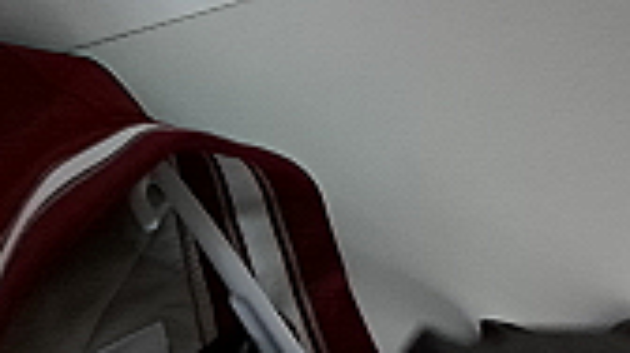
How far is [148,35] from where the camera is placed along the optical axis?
0.189 m

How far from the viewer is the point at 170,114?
186mm

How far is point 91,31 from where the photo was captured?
0.639 feet
